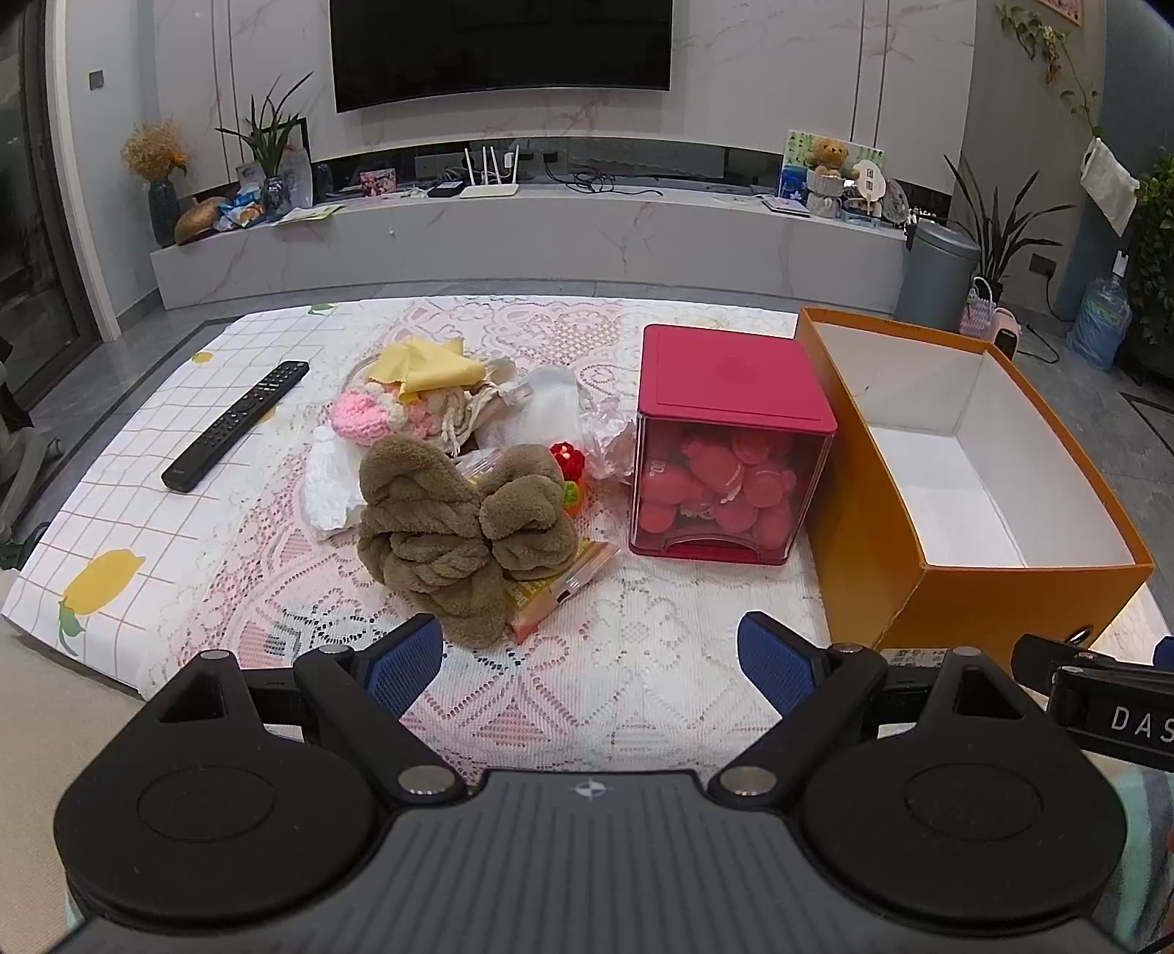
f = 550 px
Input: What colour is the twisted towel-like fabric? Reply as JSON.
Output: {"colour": "brown"}
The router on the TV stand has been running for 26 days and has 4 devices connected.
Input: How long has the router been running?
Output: 26 days
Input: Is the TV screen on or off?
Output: Off
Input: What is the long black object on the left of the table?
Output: It is a remote control.
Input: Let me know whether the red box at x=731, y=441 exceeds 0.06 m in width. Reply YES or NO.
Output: YES
